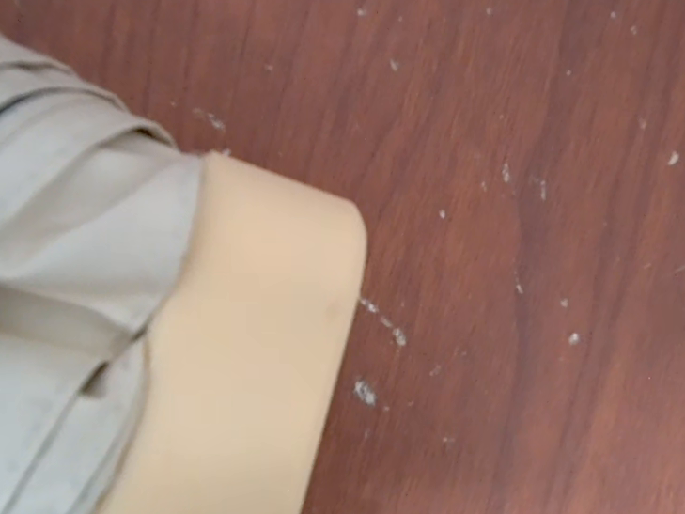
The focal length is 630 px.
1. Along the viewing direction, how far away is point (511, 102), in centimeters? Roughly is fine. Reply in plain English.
It's roughly 12 cm from the lens.
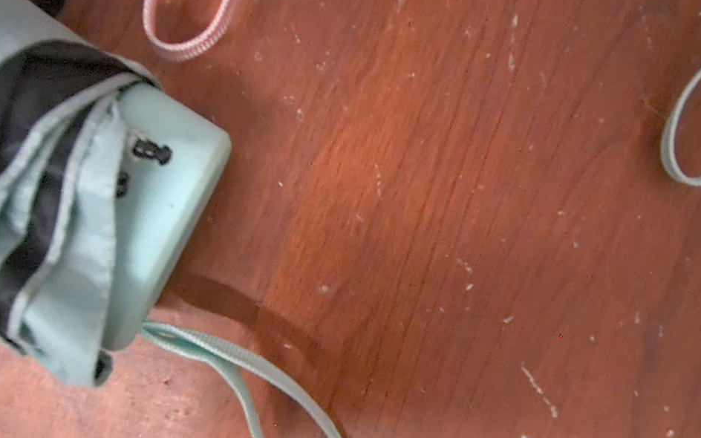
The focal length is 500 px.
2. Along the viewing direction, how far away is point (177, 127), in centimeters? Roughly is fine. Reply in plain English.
It's roughly 11 cm from the lens.
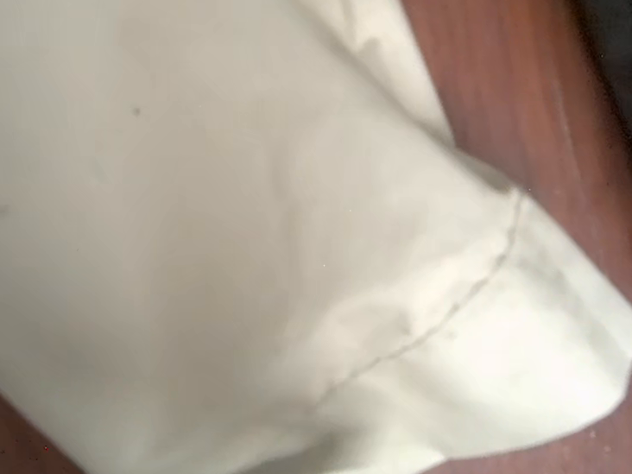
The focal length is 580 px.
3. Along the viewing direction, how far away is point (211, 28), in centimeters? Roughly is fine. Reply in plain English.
It's roughly 8 cm from the lens.
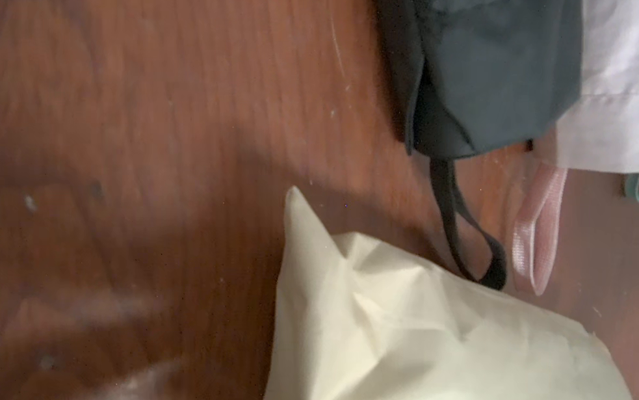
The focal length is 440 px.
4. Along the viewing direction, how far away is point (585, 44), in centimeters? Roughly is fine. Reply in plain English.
It's roughly 15 cm from the lens.
